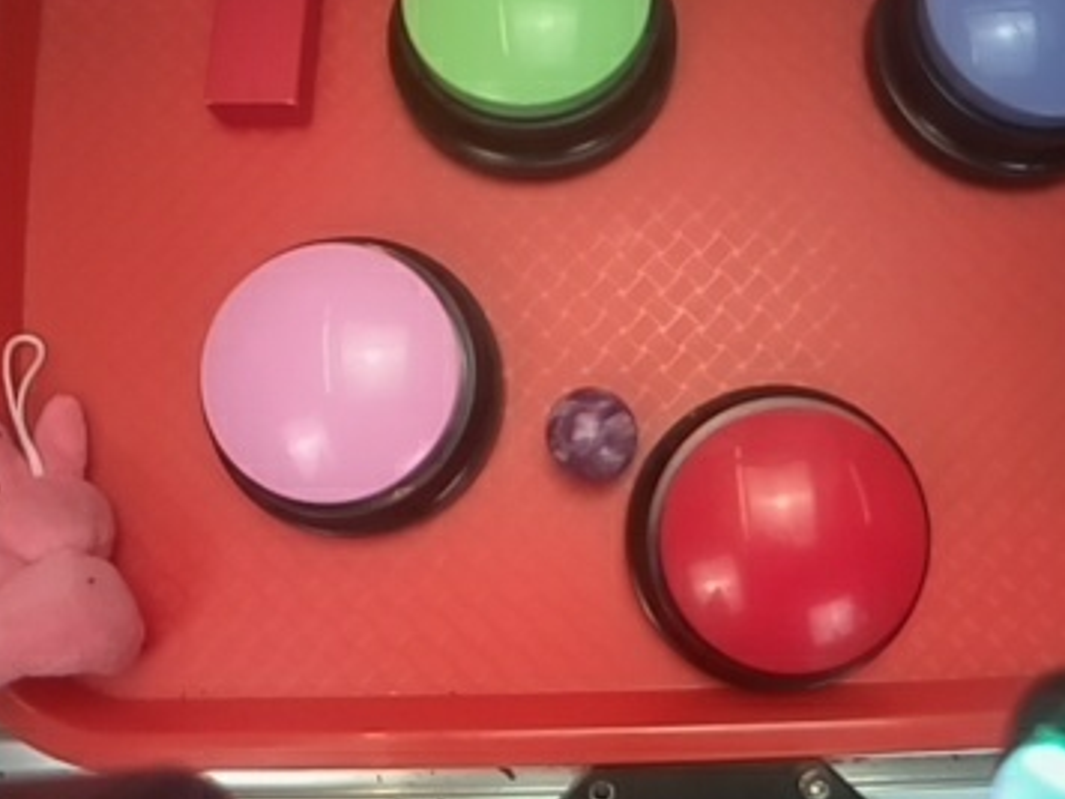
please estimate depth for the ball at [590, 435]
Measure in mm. 269 mm.
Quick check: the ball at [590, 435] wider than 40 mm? No.
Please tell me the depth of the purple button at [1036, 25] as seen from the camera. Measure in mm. 269 mm.
